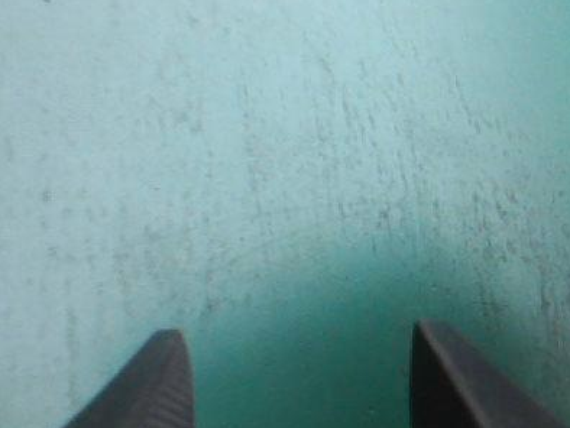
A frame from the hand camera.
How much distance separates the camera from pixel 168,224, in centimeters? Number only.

30.2

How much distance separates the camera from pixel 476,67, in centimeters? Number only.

44.5

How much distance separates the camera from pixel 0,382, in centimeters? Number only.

25.1

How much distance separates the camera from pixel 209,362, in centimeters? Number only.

29.4

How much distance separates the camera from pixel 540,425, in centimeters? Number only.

8.4

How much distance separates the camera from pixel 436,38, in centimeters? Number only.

43.0

